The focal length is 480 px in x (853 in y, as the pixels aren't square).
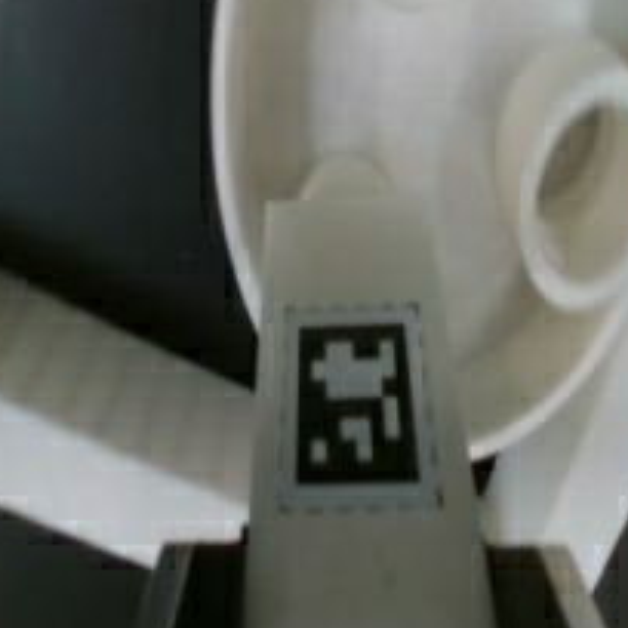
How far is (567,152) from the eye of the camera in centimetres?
12.9

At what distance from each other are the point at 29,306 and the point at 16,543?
6.5cm

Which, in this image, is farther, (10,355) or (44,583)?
(44,583)

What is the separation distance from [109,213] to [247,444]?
5.6 cm

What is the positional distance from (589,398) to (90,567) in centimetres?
17.0

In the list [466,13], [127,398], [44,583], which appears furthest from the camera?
[44,583]

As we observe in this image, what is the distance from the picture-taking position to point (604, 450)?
12.6 centimetres

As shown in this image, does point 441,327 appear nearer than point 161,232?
Yes

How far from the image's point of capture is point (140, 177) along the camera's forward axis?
141 millimetres

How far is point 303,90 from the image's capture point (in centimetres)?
12.6

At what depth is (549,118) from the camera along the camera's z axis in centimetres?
11.0

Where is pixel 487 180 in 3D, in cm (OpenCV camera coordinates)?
(4.7, -2.0, 13.1)

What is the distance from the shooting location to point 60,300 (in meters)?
0.152

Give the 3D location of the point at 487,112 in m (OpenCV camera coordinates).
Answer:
(0.045, -0.030, 0.126)

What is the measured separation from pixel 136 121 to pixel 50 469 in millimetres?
58

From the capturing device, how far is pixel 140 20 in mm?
129

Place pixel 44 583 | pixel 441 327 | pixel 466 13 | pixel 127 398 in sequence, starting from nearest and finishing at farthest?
pixel 441 327 → pixel 466 13 → pixel 127 398 → pixel 44 583

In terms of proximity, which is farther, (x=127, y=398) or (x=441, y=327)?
(x=127, y=398)

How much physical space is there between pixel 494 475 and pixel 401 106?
80 millimetres

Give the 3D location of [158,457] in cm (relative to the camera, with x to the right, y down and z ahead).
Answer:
(-4.2, 2.2, 13.4)

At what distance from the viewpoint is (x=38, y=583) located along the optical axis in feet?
0.615

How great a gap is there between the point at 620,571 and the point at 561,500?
6.9cm

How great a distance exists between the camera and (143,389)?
0.145 meters
